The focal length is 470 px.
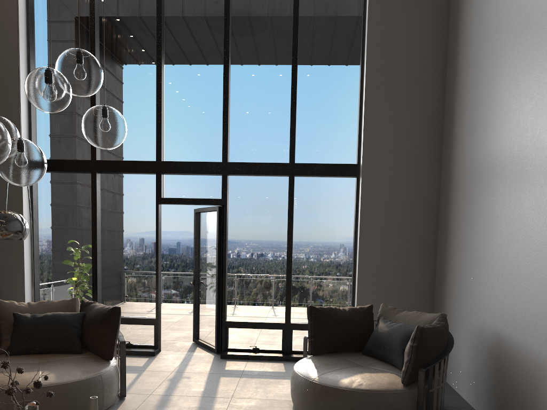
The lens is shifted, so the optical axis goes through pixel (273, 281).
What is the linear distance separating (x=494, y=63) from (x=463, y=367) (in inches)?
113

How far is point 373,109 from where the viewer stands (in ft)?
18.5

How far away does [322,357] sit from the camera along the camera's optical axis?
15.0 ft

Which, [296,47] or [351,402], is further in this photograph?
[296,47]

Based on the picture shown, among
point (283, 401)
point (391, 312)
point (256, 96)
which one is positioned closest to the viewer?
point (283, 401)

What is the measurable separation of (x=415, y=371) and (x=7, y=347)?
12.3ft

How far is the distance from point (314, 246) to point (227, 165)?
153cm

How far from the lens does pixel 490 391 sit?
4049 millimetres

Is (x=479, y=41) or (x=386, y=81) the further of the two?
(x=386, y=81)

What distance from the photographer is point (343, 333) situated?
4.70 meters

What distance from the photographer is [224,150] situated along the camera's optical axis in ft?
19.5

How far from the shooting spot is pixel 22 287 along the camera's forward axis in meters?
6.08

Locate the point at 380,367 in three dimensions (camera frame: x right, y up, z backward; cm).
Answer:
(98, -78, -426)

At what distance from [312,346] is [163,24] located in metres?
4.46

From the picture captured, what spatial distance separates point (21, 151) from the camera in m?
2.26

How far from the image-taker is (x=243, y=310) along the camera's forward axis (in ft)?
20.4

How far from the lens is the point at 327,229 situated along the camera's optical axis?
606cm

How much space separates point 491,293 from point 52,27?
20.2ft

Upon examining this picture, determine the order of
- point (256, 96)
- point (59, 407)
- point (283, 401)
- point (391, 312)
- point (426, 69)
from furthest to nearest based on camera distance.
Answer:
point (256, 96)
point (426, 69)
point (391, 312)
point (283, 401)
point (59, 407)

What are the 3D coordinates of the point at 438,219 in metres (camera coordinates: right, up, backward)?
(2.02, 0.75, -5.71)

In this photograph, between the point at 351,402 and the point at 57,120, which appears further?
the point at 57,120

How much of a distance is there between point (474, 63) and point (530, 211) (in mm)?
2060

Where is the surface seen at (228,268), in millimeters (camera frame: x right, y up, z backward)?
(-590, 170, -6181)
